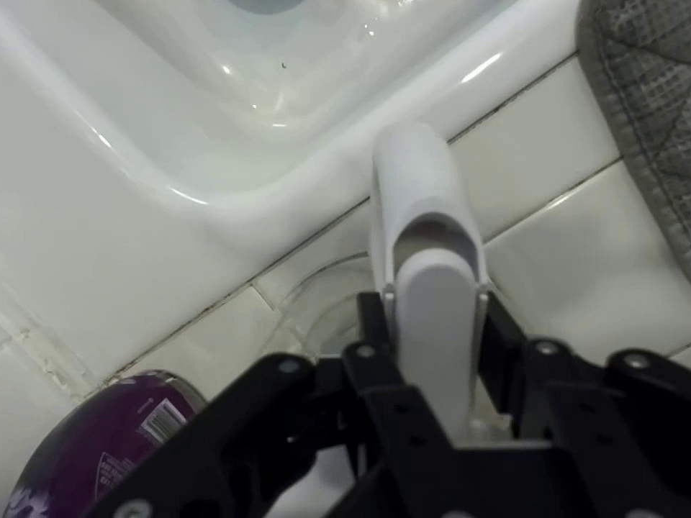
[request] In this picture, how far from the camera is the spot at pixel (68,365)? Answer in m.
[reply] Looks like 0.330 m.
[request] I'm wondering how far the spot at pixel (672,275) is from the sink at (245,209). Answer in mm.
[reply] Roughly 230 mm.
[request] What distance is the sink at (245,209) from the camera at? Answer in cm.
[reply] Maybe 29.2 cm.
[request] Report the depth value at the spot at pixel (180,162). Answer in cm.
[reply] About 31.7 cm from the camera.
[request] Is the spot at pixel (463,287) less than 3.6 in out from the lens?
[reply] No
